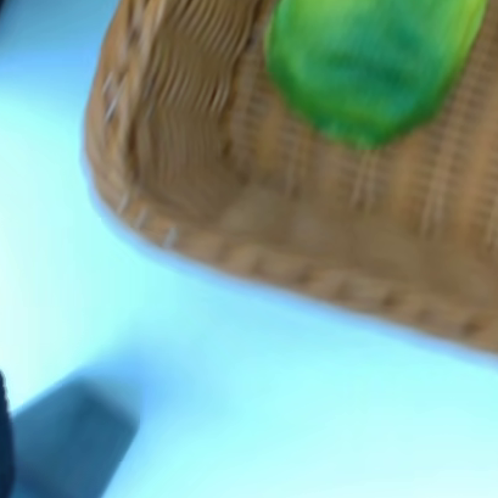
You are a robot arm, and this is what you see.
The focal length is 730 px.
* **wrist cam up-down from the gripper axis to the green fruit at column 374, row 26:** Up 42 millimeters.
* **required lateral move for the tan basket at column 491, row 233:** Right.
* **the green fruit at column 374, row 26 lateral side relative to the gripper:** Right.
